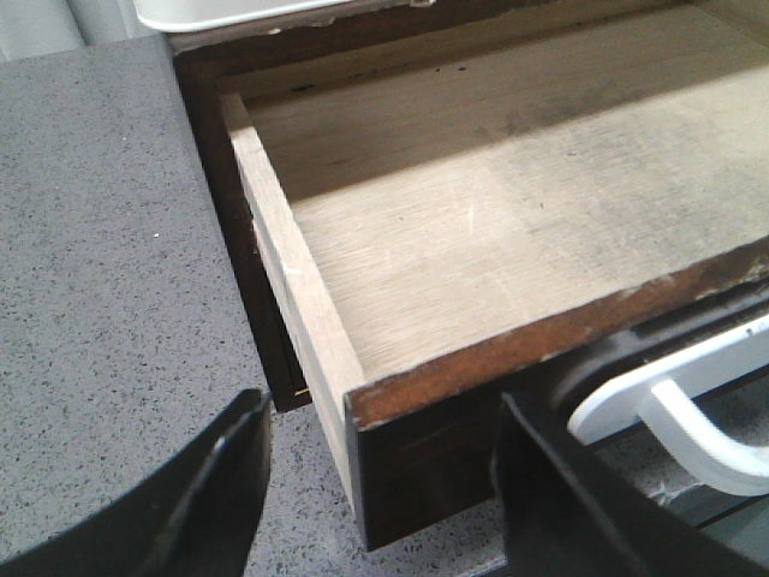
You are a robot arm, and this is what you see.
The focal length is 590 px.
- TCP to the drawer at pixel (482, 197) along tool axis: 0.156 m
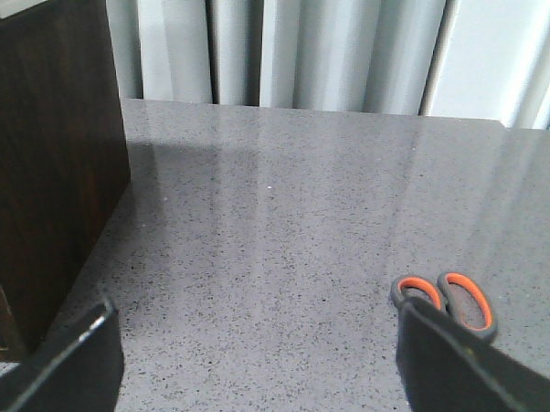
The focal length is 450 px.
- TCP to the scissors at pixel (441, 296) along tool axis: 0.218 m
